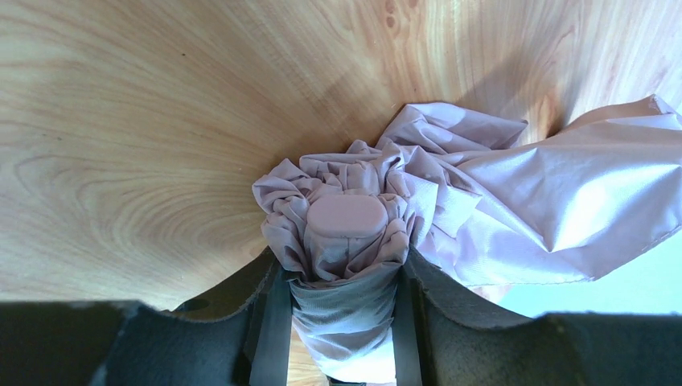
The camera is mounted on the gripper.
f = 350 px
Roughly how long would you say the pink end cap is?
2.4 cm
